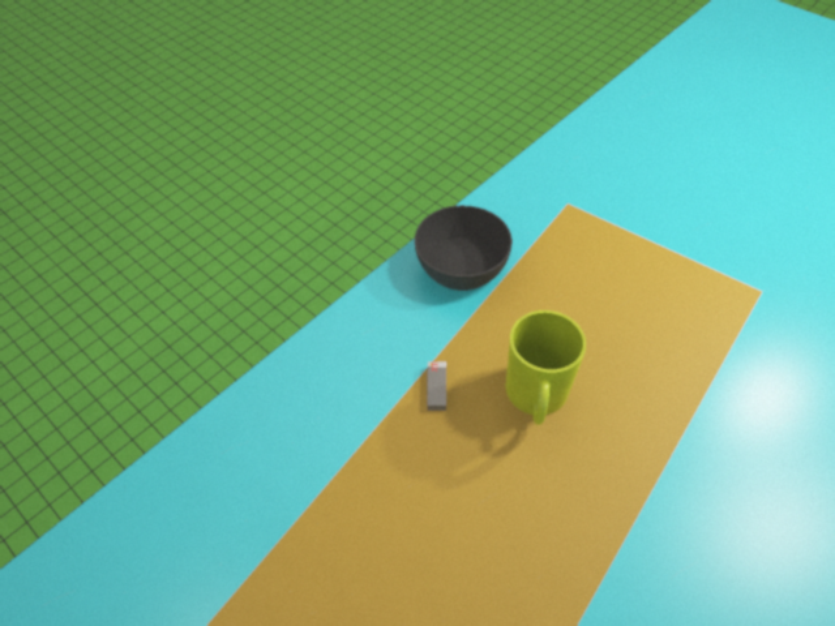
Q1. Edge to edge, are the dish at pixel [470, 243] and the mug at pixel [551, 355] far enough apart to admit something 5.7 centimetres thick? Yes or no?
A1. yes

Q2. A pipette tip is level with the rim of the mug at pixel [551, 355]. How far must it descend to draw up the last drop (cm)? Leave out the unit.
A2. 9.1

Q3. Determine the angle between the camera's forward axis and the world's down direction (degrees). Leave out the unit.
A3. 37

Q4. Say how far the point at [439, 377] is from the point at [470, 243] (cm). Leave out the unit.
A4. 21.6

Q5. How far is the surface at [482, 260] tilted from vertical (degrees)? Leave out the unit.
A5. 90

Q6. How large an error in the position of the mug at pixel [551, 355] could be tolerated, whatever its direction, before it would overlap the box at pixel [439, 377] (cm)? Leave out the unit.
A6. 6.6

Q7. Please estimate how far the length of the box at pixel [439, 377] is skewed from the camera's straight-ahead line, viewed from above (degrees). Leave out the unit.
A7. 3

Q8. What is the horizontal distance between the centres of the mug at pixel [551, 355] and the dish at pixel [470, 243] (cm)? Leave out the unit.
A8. 20.0

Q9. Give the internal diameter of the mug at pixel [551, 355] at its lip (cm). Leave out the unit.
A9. 7.0

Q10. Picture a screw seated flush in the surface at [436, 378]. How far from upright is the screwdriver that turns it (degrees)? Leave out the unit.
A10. 0

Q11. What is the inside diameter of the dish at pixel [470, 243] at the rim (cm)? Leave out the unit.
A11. 11.5

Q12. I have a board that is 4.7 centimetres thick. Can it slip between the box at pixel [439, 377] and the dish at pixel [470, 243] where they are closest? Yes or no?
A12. yes

